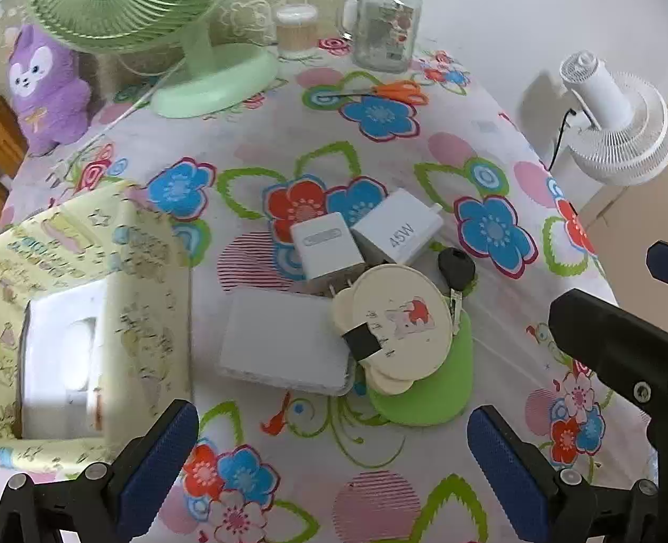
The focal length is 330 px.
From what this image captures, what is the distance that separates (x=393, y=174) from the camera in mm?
282

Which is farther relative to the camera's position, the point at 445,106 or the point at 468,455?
the point at 445,106

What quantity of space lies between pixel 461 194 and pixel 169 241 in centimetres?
24.2

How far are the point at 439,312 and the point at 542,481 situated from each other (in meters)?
0.148

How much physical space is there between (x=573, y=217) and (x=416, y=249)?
21.0 centimetres

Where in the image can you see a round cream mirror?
(394, 327)

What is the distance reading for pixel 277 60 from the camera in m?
0.375

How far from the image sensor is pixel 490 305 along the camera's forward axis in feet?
0.746

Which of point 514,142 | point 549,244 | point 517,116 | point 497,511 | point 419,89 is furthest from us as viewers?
point 517,116

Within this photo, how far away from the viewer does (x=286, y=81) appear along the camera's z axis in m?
0.352

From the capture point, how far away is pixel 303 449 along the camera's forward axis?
0.597 feet

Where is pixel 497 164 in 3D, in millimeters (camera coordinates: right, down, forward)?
(169, -116, 297)

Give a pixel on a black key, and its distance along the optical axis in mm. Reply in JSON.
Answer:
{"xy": [456, 266], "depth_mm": 235}

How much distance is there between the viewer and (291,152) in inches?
11.50

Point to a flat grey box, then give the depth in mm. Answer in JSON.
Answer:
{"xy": [285, 340], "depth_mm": 184}

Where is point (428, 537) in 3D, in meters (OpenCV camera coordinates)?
(0.064, 0.172, 0.154)

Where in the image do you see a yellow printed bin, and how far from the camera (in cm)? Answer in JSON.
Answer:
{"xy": [63, 311], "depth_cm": 20.9}

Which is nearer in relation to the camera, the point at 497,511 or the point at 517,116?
the point at 497,511

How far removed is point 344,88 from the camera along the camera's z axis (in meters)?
0.346

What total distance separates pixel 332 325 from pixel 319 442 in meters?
0.076

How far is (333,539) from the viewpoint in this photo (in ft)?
0.507
